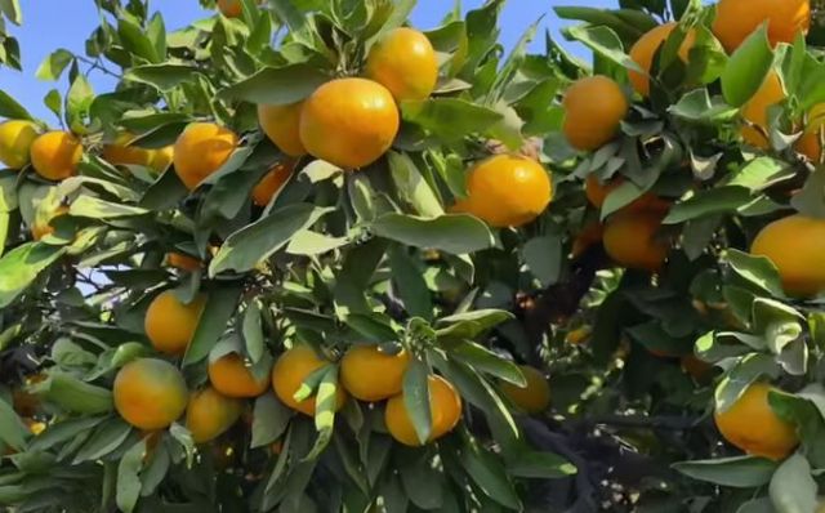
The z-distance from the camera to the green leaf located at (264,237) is 122 centimetres.
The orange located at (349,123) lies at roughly 117 centimetres from the camera.
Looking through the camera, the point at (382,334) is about 122 centimetres away.
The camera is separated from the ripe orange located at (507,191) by 130 centimetres.
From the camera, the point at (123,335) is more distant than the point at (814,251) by 21 centimetres.
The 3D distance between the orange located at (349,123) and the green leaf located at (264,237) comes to 11 centimetres.
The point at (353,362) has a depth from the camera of 124 centimetres.
